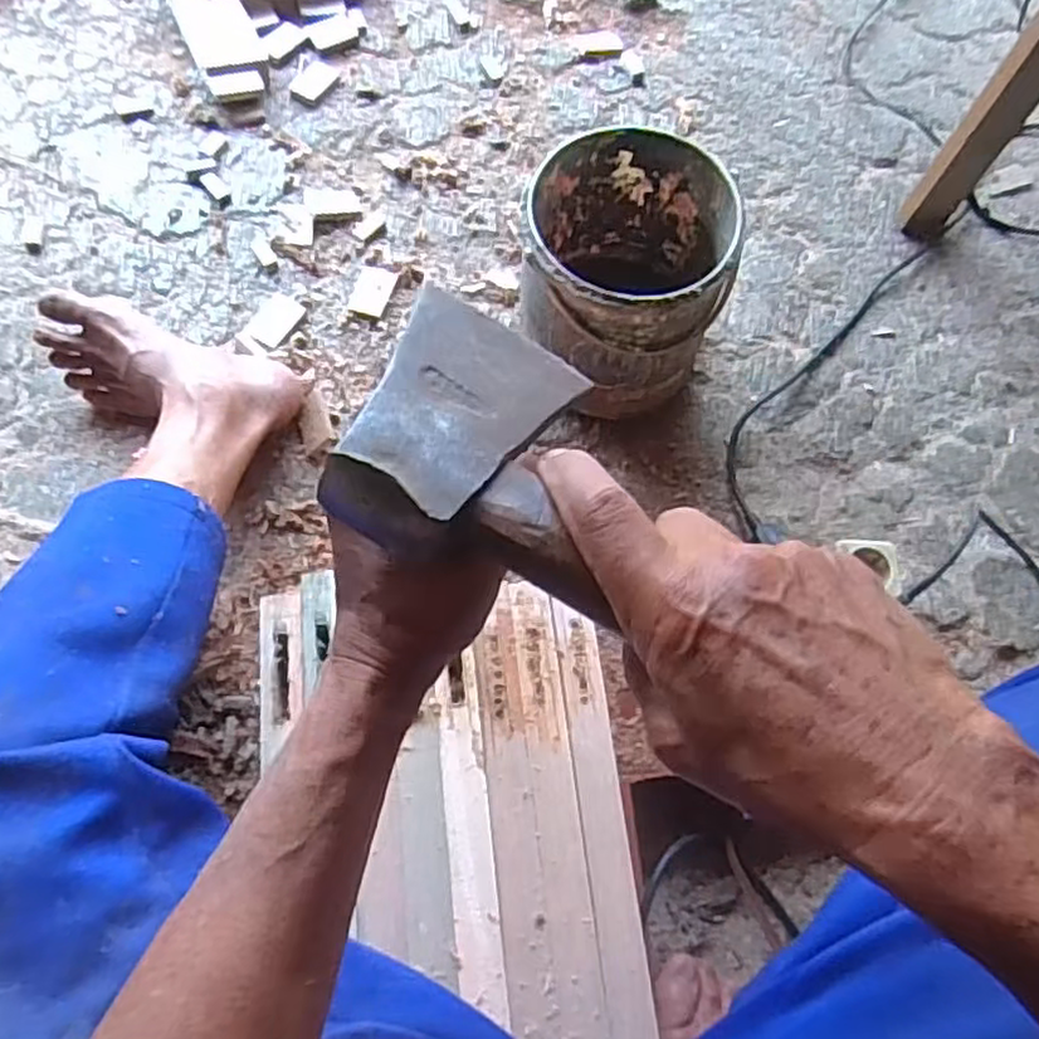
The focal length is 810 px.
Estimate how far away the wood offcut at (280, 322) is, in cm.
80.0
